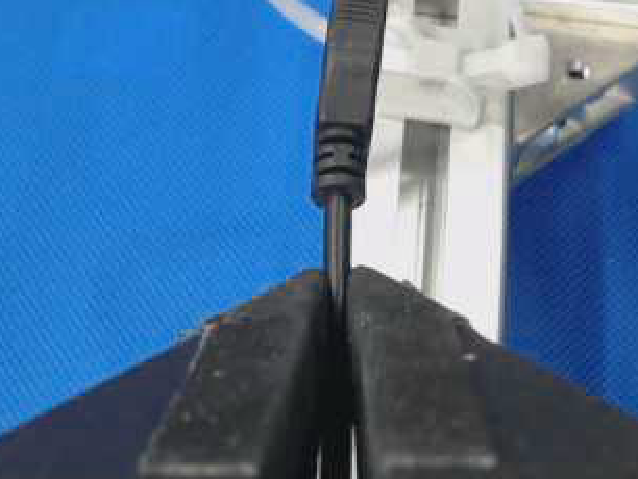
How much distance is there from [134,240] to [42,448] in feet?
0.550

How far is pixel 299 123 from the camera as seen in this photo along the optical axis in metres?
0.270

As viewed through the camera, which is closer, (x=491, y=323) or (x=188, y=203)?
(x=491, y=323)

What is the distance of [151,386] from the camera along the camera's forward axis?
0.106 metres

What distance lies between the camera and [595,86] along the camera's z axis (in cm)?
24.8

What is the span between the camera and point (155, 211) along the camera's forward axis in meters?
0.259

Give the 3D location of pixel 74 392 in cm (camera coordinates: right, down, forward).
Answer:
(-4.3, 2.7, 24.0)

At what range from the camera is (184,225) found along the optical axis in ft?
0.846

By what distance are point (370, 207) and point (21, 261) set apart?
69mm

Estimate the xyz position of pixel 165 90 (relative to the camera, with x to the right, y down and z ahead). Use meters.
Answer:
(-0.031, -0.030, 0.273)

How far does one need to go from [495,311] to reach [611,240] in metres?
0.052

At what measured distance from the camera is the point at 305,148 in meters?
0.267

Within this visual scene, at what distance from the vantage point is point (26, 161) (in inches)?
10.40

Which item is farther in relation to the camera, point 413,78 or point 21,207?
point 21,207

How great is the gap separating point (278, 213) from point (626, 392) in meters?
0.073

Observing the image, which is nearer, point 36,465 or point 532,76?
point 36,465

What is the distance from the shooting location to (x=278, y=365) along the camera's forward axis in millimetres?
114
